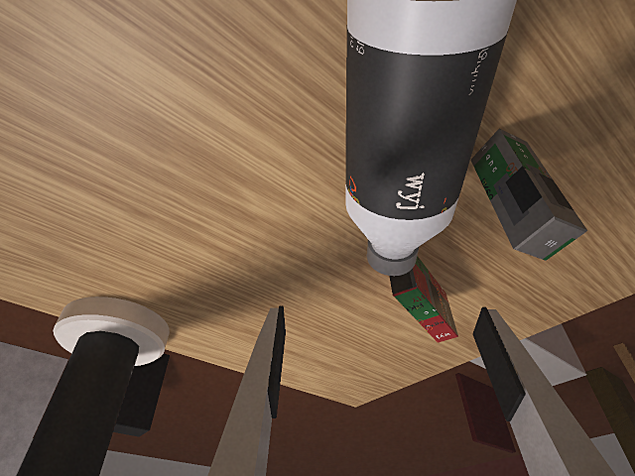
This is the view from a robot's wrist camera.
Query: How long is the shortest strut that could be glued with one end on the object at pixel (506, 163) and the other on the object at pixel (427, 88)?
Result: Around 1.6 centimetres
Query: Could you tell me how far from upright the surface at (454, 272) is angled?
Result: Around 90 degrees
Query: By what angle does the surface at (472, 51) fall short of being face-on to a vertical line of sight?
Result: Around 21 degrees
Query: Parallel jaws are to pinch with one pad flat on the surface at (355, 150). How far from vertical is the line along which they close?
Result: Around 63 degrees
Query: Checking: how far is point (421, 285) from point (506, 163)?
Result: Around 9.6 centimetres
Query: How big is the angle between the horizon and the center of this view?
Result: Around 43 degrees
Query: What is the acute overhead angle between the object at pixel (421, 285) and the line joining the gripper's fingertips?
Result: Around 57 degrees
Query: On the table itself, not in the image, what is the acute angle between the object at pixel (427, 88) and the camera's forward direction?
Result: Around 2 degrees
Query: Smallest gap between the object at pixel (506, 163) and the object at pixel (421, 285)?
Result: Around 7.2 centimetres
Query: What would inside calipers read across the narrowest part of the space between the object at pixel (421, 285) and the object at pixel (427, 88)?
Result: Around 1.7 centimetres
